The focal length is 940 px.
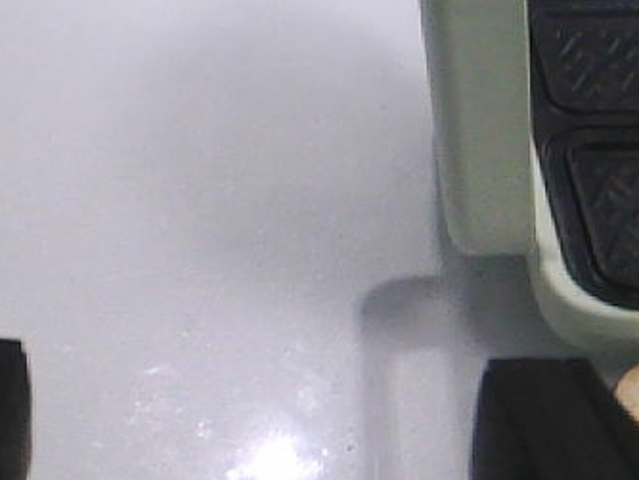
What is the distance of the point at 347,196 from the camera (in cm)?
54.5

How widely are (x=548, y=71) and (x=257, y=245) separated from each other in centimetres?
18.9

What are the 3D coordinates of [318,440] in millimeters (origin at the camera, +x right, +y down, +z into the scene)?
(-1, 90, 430)

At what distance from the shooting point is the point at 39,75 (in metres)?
0.64

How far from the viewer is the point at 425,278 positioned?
498 mm

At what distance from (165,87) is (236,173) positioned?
10.6 centimetres

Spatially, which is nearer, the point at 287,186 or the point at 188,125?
the point at 287,186

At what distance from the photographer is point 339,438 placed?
16.97 inches

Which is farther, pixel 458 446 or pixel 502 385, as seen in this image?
pixel 458 446

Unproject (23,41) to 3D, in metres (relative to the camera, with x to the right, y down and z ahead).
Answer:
(-0.215, -0.145, 0.671)

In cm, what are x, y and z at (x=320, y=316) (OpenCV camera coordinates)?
(0.0, 3.9, 48.1)

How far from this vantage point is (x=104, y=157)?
1.883 feet

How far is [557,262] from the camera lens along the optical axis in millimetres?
419

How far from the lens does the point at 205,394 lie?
448mm

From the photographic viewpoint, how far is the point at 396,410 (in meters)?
0.44

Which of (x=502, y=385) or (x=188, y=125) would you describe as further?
(x=188, y=125)

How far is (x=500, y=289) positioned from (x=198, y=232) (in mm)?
167

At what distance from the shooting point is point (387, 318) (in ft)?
1.57

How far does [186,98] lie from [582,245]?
0.29m

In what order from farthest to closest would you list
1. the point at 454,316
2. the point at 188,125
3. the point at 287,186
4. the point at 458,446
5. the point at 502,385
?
the point at 188,125 > the point at 287,186 > the point at 454,316 > the point at 458,446 > the point at 502,385

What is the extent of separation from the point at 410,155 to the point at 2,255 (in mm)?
243

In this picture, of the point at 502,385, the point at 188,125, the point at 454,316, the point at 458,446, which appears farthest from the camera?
the point at 188,125

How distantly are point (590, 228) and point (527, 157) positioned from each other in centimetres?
12.0
